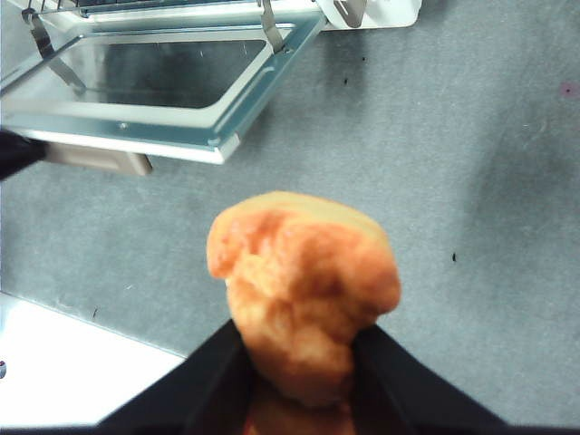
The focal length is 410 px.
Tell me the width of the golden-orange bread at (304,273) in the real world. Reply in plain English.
I'd estimate 1.6 inches.
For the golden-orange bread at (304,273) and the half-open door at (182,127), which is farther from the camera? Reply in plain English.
Farther: the half-open door
